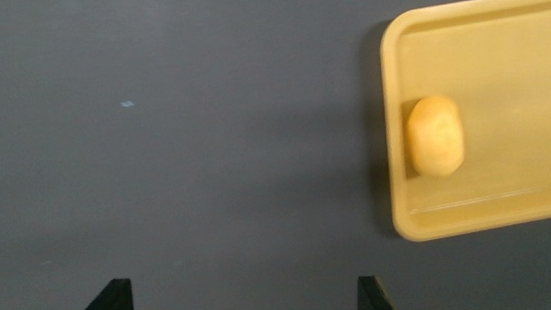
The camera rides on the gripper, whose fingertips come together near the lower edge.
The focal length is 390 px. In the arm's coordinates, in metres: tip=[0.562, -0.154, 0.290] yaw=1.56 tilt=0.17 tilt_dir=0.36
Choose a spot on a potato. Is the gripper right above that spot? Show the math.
Potato: pixel (434, 125)
Going straight down, the gripper lands at: (245, 149)
Offset right in the image ~ 0.198 m
Offset up in the image ~ 0.031 m
Image right, in the arm's axes = (cos(yaw), sin(yaw)) = (cos(1.56), sin(1.56)) = (0.011, 1.000)
Image up, in the arm's axes = (-sin(yaw), cos(yaw)) = (-1.000, 0.011)
Move = offset right * image right + offset up * image up = 0.198 * (0.011, 1.000) + 0.031 * (-1.000, 0.011) = (-0.029, 0.198) m
New position = tip + move = (0.562, -0.154) + (-0.029, 0.198) = (0.533, 0.044) m
Length of the move = sqrt((-0.029)**2 + 0.198**2) = 0.200 m
Lined up (within 0.02 m)? 0.200 >= 0.02, so no
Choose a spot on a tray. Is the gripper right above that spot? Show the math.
Tray: pixel (504, 55)
Going straight down, the gripper lands at: (245, 149)
Offset right in the image ~ 0.297 m
Offset up in the image ~ 0.100 m
Image right, in the arm's axes = (cos(yaw), sin(yaw)) = (cos(1.56), sin(1.56)) = (0.011, 1.000)
Image up, in the arm's axes = (-sin(yaw), cos(yaw)) = (-1.000, 0.011)
Move = offset right * image right + offset up * image up = 0.297 * (0.011, 1.000) + 0.100 * (-1.000, 0.011) = (-0.097, 0.298) m
New position = tip + move = (0.562, -0.154) + (-0.097, 0.298) = (0.465, 0.144) m
Length of the move = sqrt((-0.097)**2 + 0.298**2) = 0.313 m
Lined up (within 0.02 m)? 0.313 >= 0.02, so no
